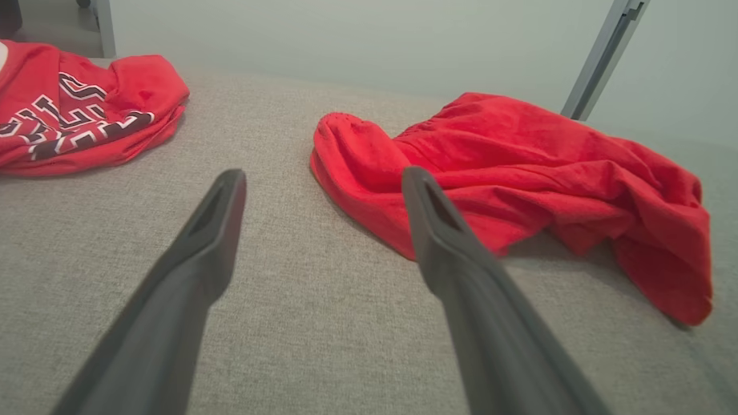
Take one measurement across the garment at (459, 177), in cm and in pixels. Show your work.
Physical size ~ 24.7 cm
Endpoints: (314, 143), (707, 236)
Apparent size = sqrt((707 - 314)**2 + (236 - 143)**2) = 404 px
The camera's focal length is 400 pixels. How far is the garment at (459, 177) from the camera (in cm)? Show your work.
Depth = focal length * physical size / apparent size = 400 * 24.7 / 404 = 24.5 cm
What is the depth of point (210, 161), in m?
0.307
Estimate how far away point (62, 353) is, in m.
0.183
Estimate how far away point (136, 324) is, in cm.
6.2
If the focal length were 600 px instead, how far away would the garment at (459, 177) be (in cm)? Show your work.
Depth = focal length * physical size / apparent size = 600 * 24.7 / 404 = 36.7 cm
